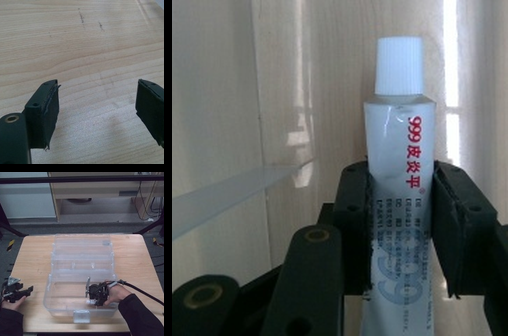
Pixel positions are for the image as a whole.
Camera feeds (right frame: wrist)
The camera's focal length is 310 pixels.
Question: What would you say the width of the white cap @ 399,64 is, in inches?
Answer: 0.5 in

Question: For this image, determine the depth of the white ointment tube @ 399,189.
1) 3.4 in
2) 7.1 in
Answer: 1

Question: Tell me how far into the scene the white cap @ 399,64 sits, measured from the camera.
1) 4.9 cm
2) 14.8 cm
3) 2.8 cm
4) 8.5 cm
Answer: 4

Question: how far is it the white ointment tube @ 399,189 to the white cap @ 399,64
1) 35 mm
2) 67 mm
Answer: 1

